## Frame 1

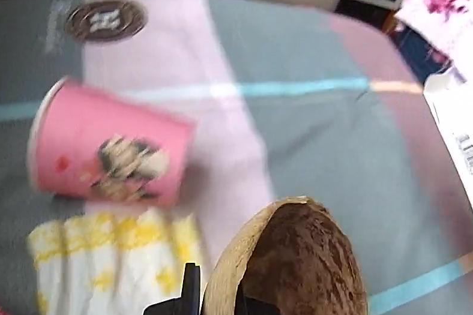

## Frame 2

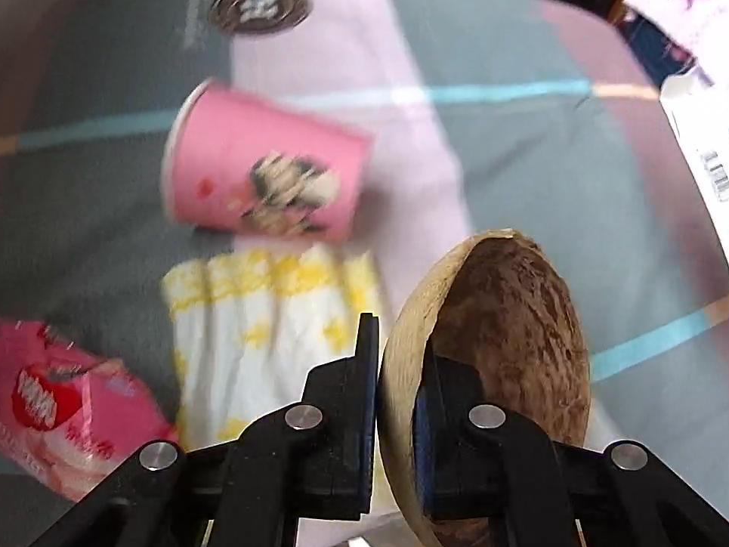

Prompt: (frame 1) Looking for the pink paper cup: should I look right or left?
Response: Left

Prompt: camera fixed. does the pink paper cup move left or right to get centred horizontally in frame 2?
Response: Right

